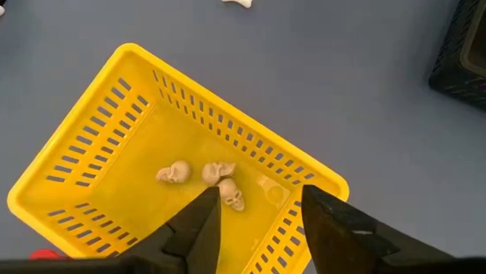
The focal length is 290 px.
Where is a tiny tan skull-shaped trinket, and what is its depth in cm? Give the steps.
Pixel: (174, 174)
Edge pixels: (161, 181), (189, 167)
Span in the image = √((189 − 161)² + (181 − 167)²) = 31 px
Actual span ≈ 2.2 cm
Depth = focal length × actual span ÷ span in the image = 290 × 2.2 ÷ 31 = 20.6 cm
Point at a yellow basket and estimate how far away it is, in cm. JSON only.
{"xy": [146, 119], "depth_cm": 21.4}
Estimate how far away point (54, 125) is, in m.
0.22
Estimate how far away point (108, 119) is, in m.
0.18
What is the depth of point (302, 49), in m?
0.23
